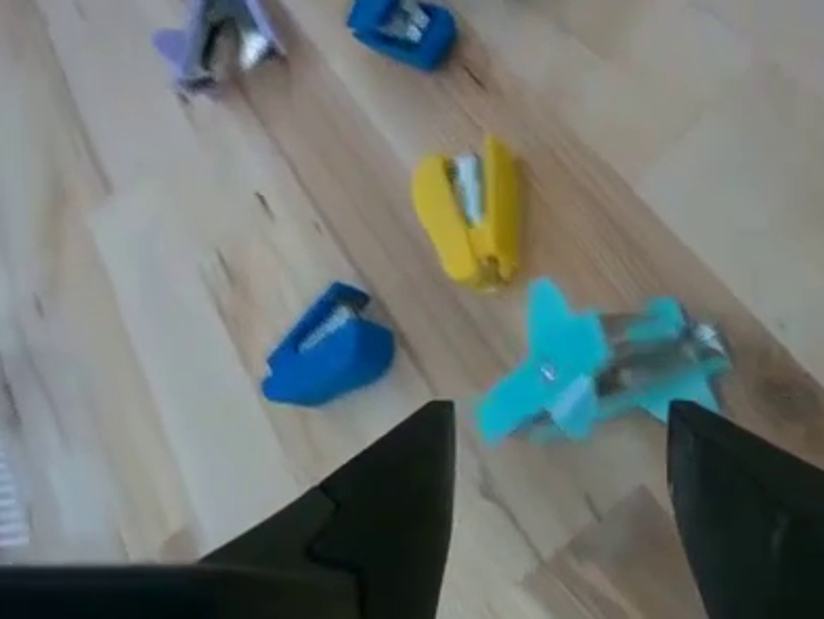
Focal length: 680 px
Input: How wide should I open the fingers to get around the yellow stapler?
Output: About 0.024 m.
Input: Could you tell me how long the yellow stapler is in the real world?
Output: About 0.037 m.
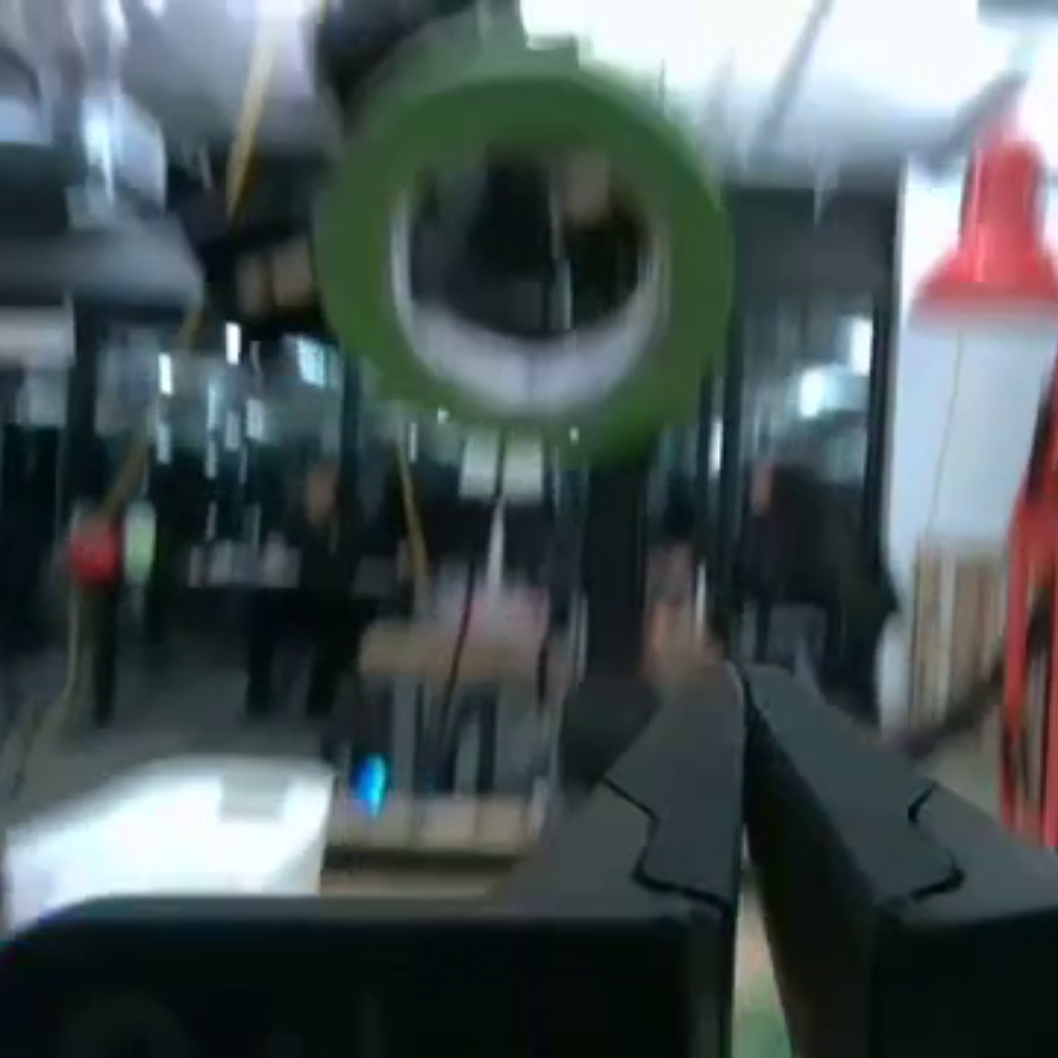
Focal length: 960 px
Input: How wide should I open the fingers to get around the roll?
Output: About 0.117 m.
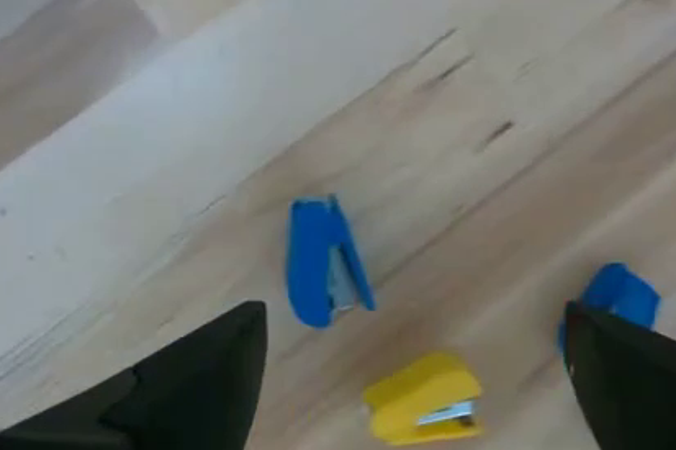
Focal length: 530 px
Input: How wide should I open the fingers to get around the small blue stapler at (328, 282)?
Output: About 0.022 m.
